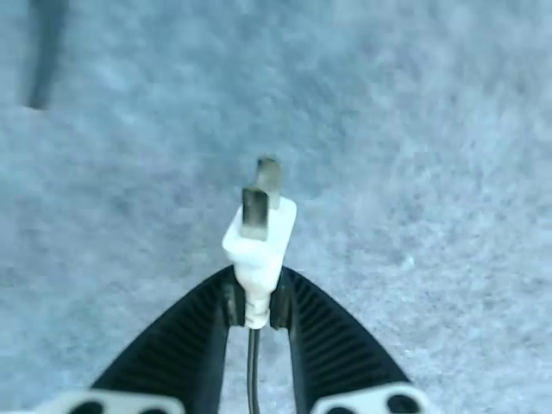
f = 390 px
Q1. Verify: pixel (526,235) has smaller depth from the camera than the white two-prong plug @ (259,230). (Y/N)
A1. N

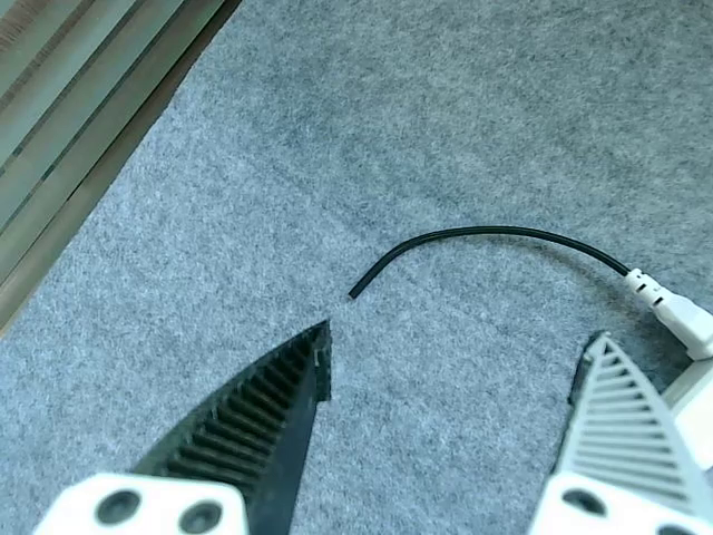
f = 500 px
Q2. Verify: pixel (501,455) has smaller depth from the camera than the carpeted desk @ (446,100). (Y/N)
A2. Y

